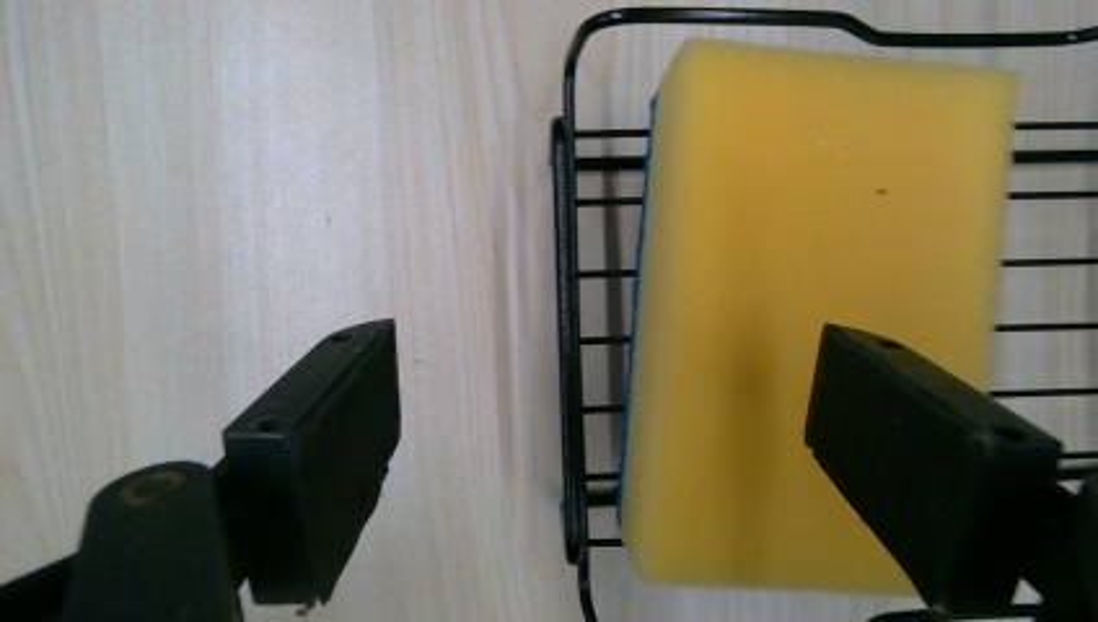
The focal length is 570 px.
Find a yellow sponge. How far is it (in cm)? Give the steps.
Location: (817, 312)
Edges: (638, 306), (991, 338)
Size in the image = √((991 - 638)² + (338 - 306)²) = 354 px
Actual size ≈ 7.4 cm
Depth = focal length · actual size / size in the image = 570 · 7.4 / 354 = 11.9 cm
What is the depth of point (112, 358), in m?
0.172
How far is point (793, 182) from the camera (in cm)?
11.1
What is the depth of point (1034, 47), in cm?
18.3
